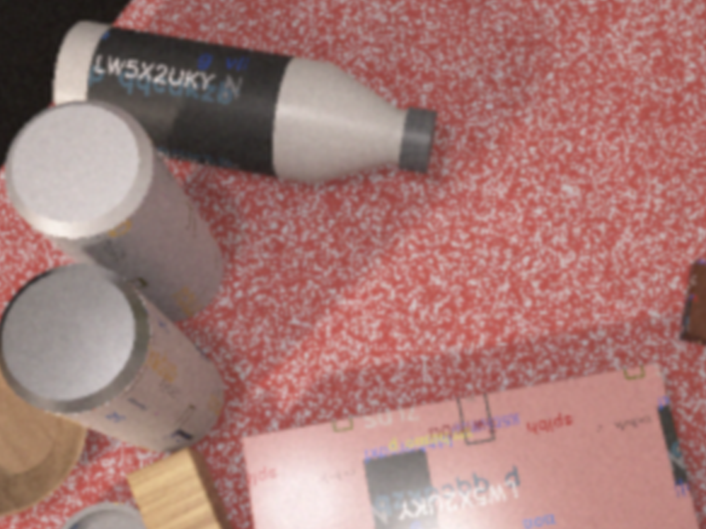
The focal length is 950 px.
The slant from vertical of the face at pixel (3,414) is 90°.
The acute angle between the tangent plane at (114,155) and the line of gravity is 90°.
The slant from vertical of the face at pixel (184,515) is 90°.
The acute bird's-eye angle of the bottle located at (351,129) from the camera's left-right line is 12°.
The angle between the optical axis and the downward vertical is 18°.
